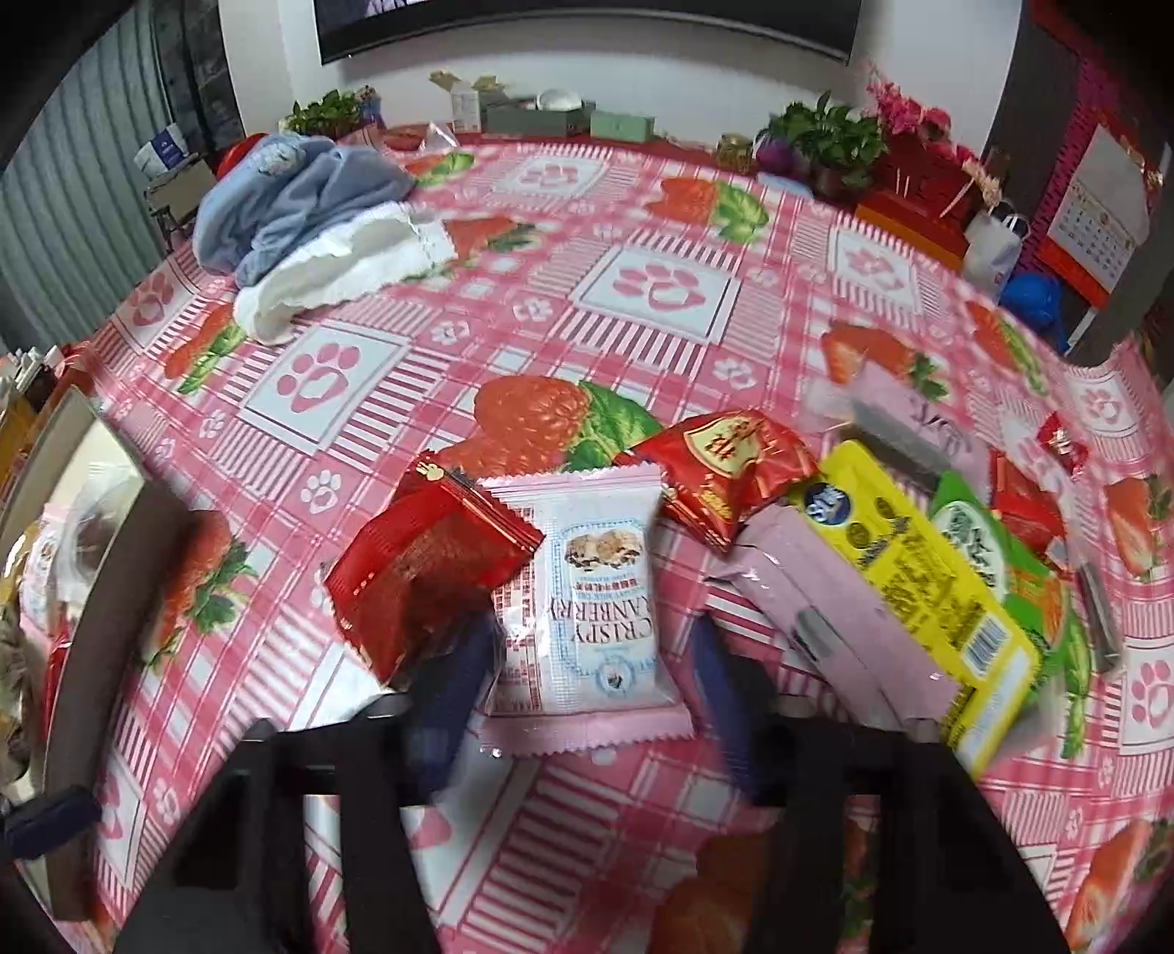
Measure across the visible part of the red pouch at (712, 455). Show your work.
Real span ~ 3.7 cm
Edges: (683, 421), (758, 507)
Span in pixels = sqrt((758 - 683)**2 + (507 - 421)**2) = 114 px
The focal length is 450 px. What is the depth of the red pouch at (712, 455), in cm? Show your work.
Depth = focal length * real span / span in pixels = 450 * 3.7 / 114 = 14.6 cm
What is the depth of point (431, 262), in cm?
22.4
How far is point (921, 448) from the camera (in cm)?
15.3
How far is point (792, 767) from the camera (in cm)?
6.1
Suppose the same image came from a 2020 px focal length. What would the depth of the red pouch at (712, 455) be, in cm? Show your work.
Depth = focal length * real span / span in pixels = 2020 * 3.7 / 114 = 65.6 cm
